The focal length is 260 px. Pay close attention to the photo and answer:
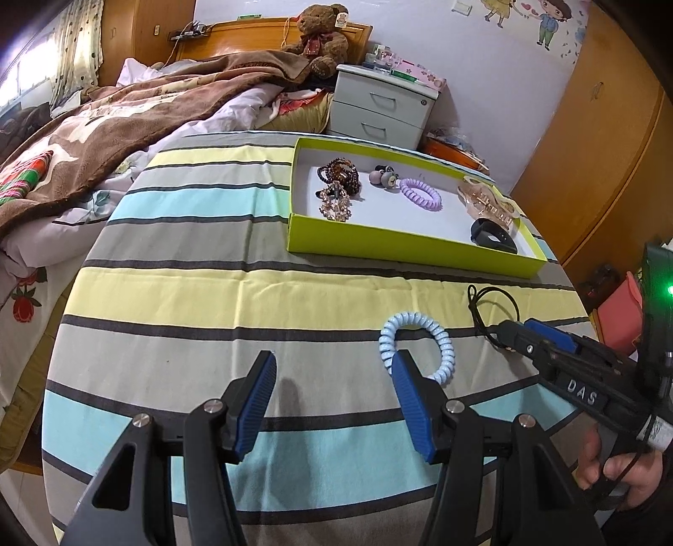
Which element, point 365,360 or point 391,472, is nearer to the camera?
point 391,472

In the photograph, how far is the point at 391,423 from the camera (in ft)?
0.421

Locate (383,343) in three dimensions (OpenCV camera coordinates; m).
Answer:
(0.031, 0.033, 0.153)

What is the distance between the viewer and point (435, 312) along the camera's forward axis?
181 mm

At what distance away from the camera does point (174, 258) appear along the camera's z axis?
16.2cm

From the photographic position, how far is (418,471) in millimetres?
112

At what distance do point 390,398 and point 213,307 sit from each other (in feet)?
0.393

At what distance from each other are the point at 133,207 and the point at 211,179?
0.282 ft

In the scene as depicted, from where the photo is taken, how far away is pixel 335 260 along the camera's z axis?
0.191m

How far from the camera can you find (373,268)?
193 mm

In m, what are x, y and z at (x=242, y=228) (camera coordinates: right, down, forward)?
(-0.072, -0.048, 0.192)

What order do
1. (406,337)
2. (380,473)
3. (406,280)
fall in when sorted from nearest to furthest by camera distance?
(380,473)
(406,337)
(406,280)

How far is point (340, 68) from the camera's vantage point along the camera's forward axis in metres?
0.715

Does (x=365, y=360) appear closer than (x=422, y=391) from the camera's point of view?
No

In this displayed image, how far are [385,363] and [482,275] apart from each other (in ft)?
0.474

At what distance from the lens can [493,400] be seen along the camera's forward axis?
0.145 meters

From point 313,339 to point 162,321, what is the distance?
0.096 meters

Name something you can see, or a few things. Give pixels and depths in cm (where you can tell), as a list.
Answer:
- green tray (399,248): 18.7 cm
- light blue spiral hair tie (438,335)
- purple spiral tie (421,195)
- brown blanket (105,138)
- wooden wardrobe (597,146)
- grey nightstand (378,109): 81.8 cm
